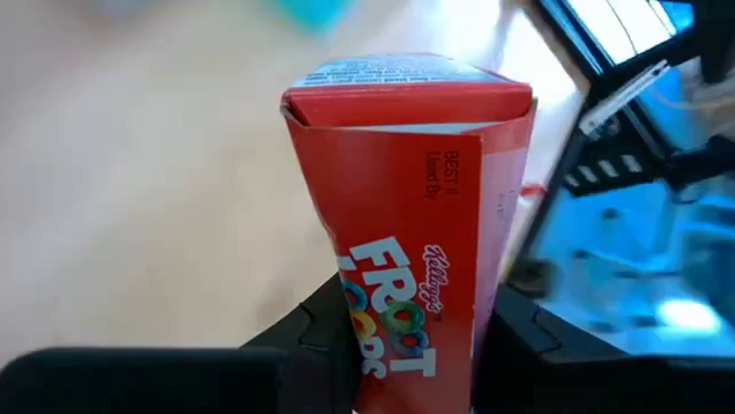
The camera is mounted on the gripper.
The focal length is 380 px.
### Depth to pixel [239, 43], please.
38.1 centimeters

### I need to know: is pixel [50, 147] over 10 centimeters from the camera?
Yes

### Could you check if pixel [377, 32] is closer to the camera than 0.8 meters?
Yes

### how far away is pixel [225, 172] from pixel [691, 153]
82.9 centimeters

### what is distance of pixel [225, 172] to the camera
35.1 centimeters

